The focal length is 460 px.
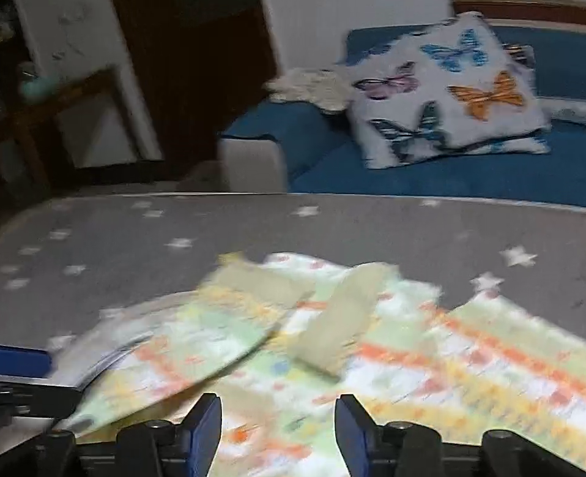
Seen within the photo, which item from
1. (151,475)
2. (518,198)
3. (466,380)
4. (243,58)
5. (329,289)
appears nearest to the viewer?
(151,475)

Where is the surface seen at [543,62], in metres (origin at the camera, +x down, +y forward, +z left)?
(-0.656, 1.377, -0.895)

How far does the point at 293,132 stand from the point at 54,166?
2.20 metres

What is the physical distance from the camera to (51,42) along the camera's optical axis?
7.641 ft

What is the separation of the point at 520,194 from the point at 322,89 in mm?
728

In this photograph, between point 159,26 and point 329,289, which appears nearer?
point 329,289

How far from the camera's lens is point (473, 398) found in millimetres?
255

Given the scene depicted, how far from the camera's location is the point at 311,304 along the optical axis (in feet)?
1.21

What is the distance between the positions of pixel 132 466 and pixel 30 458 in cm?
2.3

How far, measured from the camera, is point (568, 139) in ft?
4.30

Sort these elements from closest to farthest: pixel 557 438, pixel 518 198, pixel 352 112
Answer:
pixel 557 438 → pixel 518 198 → pixel 352 112

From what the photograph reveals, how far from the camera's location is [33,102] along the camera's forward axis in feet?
6.28

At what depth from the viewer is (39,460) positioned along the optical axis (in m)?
0.07

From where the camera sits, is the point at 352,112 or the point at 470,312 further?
the point at 352,112

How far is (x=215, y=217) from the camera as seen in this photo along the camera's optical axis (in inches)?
21.57

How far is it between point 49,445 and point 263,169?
123.0 cm

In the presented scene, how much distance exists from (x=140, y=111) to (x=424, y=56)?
165.9 centimetres

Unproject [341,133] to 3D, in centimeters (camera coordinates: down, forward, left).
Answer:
(-36.6, 155.5, -16.9)

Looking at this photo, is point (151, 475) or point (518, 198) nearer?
point (151, 475)

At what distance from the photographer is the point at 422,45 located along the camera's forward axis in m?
1.39

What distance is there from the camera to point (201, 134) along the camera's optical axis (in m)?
2.48

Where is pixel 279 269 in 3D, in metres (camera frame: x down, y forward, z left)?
(0.027, 0.408, 0.012)

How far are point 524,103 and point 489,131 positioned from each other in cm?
16.9
